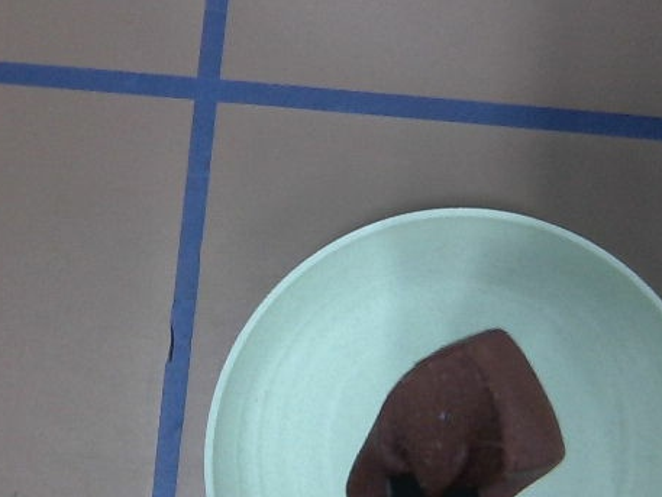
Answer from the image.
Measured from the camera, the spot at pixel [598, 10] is 0.28 meters away.
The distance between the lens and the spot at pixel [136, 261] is 0.30 meters.
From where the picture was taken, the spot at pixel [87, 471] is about 0.29 meters away.
